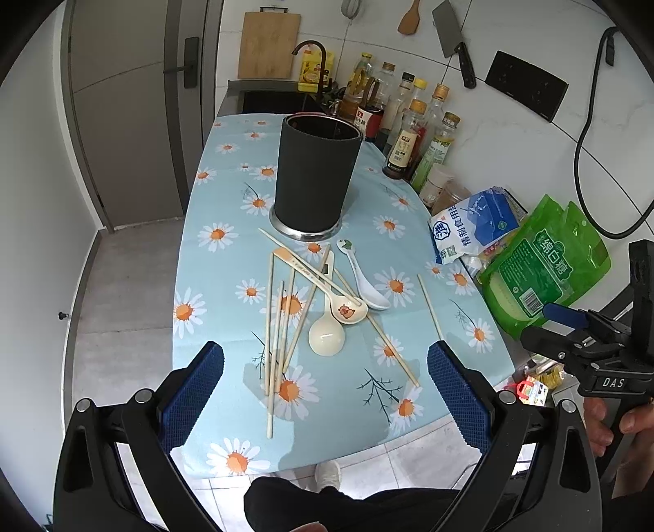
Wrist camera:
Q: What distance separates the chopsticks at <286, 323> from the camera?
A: about 0.291m
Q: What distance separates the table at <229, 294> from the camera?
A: about 0.300m
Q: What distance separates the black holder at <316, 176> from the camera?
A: about 0.300m
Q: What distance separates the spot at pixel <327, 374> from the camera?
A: about 0.266m
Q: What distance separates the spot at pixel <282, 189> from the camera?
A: about 0.337m
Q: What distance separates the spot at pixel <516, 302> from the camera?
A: about 0.325m
